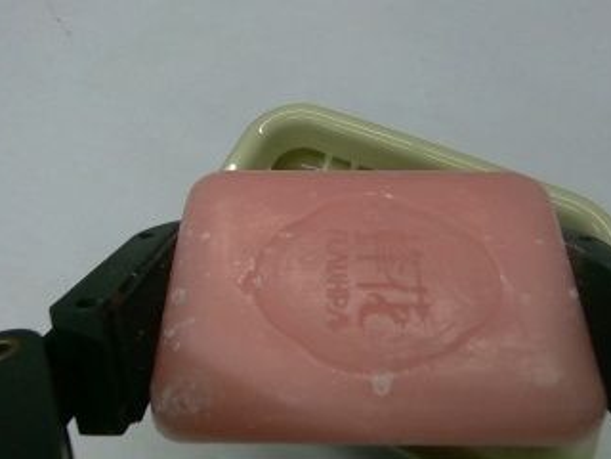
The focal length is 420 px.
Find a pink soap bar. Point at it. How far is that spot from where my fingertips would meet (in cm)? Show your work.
Where the fingertips would meet: pixel (356, 253), depth ≈ 11.2 cm
Pink soap bar: pixel (373, 322), depth ≈ 6.9 cm
Forward = object depth − fingertip depth = 6.9 − 11.2 = -4.3 cm
Right of the fingertips ≈ -0.1 cm
Down from the fingertips ≈ 0.9 cm
Distance = √(forward² + right² + down²) = √((-4.3)² + (-0.1)² + 0.9²) = 4.4 cm
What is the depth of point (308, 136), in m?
0.14
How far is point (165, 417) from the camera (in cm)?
6.5
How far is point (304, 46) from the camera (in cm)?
19.8
